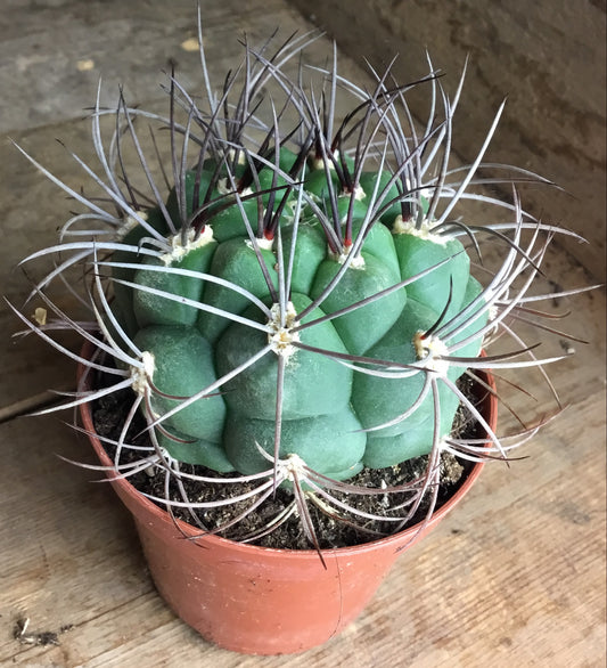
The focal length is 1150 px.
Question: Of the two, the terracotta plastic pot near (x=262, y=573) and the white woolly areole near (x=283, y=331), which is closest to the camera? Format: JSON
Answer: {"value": "white woolly areole"}

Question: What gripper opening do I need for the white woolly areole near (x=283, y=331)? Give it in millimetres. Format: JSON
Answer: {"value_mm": 6}

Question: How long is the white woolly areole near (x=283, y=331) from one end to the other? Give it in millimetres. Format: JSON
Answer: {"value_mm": 13}

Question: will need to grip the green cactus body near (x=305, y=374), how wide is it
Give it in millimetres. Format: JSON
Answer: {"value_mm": 84}

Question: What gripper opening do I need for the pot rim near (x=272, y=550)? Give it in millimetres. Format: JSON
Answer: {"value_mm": 92}

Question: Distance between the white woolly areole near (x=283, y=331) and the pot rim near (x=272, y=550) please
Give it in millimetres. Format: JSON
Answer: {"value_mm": 64}

